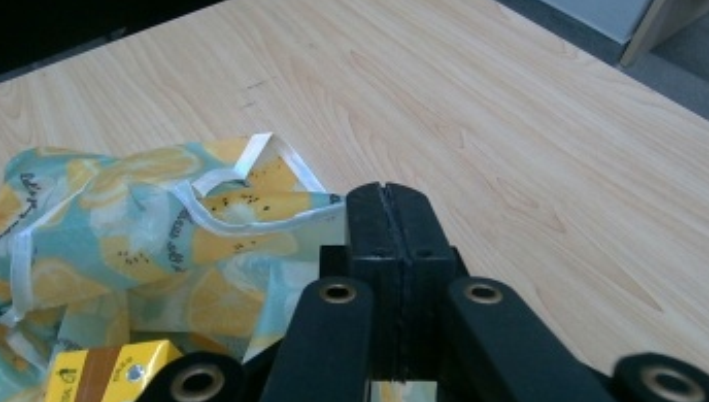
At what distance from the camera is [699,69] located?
4.375 ft

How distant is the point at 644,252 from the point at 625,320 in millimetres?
56

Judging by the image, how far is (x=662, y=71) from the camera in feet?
4.364

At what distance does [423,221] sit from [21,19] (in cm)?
77.5

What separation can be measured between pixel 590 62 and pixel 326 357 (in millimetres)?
461

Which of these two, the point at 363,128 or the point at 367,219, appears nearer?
the point at 367,219

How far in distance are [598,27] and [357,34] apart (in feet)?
3.889

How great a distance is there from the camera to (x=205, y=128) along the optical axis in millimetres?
371

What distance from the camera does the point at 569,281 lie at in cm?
29.3

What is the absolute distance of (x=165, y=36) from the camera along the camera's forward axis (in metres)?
0.450

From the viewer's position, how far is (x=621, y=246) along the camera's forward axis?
1.014 feet

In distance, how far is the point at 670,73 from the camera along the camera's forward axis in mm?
1322

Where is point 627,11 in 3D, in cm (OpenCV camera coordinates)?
(75.8, -52.8, 124.4)

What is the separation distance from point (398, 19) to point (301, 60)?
0.393 feet

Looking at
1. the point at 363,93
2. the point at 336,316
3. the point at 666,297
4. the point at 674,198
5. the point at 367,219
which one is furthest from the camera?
the point at 363,93

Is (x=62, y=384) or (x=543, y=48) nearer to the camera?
(x=62, y=384)

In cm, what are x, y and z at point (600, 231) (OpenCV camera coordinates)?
(17.1, 2.2, 31.6)

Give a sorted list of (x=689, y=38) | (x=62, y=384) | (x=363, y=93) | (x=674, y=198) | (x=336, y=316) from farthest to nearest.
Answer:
(x=689, y=38)
(x=363, y=93)
(x=674, y=198)
(x=62, y=384)
(x=336, y=316)

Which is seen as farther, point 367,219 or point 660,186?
point 660,186

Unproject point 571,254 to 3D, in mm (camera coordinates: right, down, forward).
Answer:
(146, 36, 305)

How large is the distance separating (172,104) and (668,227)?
402 millimetres

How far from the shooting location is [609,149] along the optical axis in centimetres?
36.2

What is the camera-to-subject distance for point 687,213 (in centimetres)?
32.6
